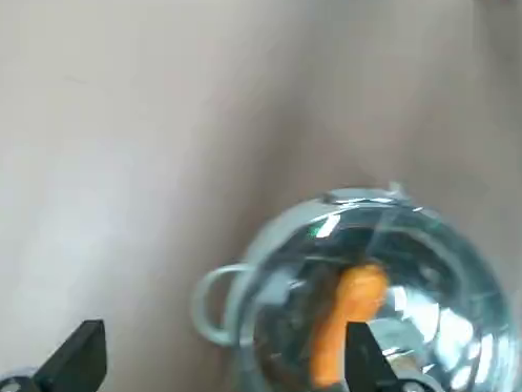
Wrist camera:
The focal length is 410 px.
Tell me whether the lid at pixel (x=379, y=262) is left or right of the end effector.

Right

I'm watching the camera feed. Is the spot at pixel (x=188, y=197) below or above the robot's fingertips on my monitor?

Above

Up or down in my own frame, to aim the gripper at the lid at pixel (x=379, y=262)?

Down

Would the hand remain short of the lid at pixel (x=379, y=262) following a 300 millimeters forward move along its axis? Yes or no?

No

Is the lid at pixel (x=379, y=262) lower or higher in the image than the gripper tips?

Higher

